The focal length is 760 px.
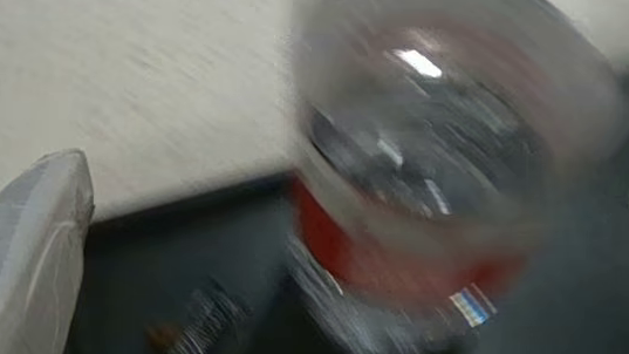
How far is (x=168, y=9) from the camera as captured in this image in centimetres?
32.6

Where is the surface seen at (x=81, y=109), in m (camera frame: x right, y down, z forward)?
(-0.093, -0.026, 0.301)

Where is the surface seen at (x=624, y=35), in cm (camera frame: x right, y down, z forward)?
(12.6, -5.7, 32.1)

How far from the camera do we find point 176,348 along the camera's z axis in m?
0.250

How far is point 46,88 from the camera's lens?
0.305m

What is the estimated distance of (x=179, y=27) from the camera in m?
0.321

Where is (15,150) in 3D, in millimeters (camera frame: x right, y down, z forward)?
(-115, -10, 291)

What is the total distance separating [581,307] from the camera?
258mm

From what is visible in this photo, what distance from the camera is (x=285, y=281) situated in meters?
0.261

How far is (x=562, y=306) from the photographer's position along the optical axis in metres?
0.258

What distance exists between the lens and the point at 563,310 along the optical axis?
0.258m

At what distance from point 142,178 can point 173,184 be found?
0.040 feet

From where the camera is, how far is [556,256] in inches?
10.50
